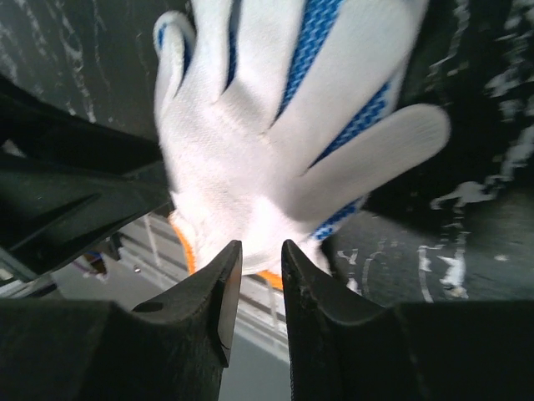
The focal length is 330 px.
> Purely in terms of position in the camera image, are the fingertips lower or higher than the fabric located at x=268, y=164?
lower
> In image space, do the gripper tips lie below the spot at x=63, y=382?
no
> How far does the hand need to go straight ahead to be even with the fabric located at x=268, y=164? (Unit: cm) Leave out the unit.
4
